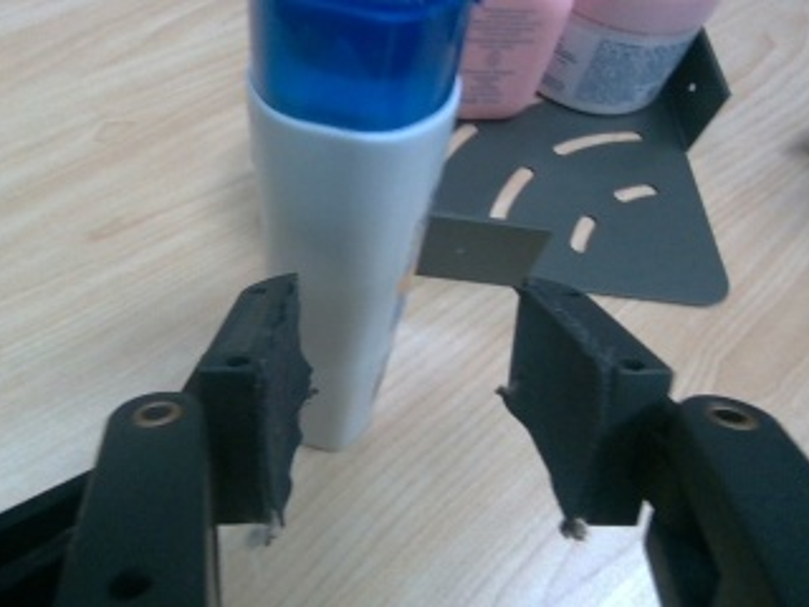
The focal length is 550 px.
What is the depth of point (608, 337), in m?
0.082
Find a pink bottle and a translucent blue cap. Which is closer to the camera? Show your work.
Pink bottle: at (506, 36), depth ≈ 25.1 cm
Translucent blue cap: at (352, 56), depth ≈ 7.2 cm
Compare the depths: 7.2 < 25.1
Closer to the camera: translucent blue cap
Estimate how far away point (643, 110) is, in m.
0.316
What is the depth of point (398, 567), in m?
0.182
